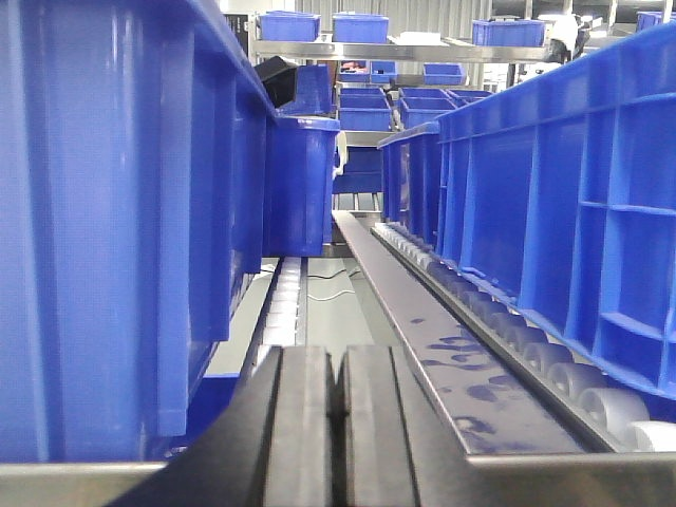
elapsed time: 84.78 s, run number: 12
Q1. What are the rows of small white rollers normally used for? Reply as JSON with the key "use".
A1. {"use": "letting bins or boxes slide along easily"}

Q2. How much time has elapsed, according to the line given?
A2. The elapsed time is 84.78 s.

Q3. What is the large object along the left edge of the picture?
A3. It is a blue plastic bin.

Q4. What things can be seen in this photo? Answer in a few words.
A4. Blue plastic bins, roller tracks, metal shelves, gripper fingers

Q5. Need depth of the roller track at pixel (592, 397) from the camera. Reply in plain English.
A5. It's roughly 258 mm from the lens.

